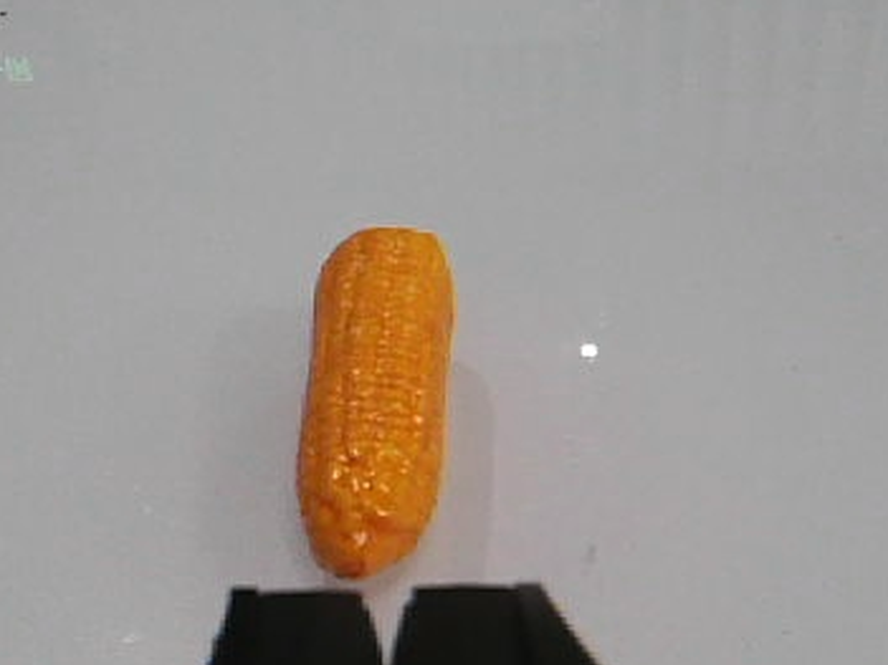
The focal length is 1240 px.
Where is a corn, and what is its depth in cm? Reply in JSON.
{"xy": [385, 299], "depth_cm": 36.0}
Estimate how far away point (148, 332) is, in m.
0.436
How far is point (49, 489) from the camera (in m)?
0.371
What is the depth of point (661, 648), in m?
0.308
